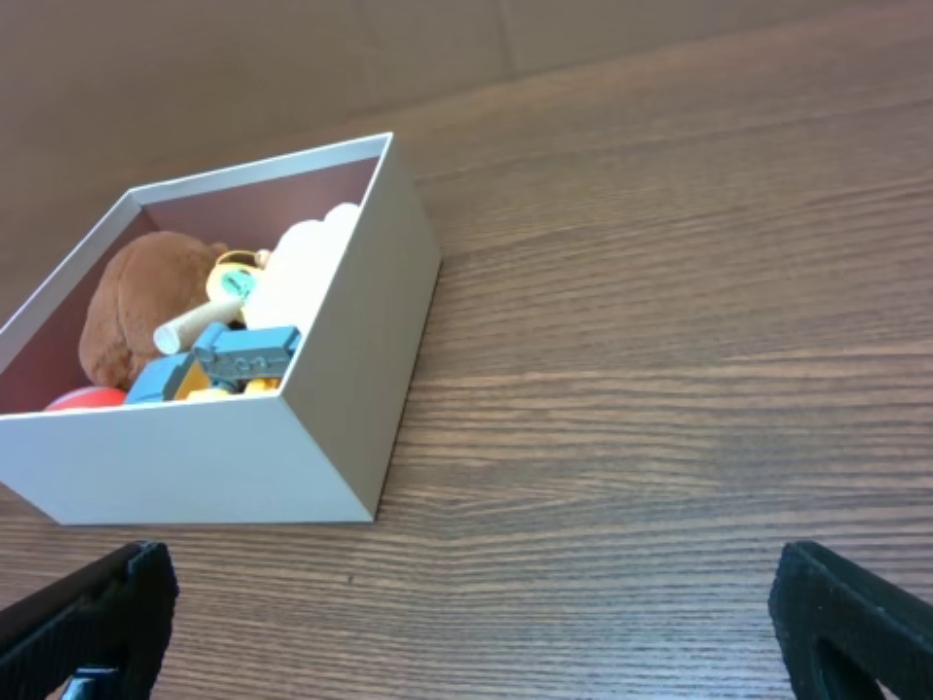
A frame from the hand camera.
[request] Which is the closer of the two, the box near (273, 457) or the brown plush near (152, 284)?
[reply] the box
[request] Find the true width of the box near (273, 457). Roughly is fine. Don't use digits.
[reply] twenty-two centimetres
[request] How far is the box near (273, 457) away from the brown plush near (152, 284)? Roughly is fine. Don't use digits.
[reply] fifteen centimetres
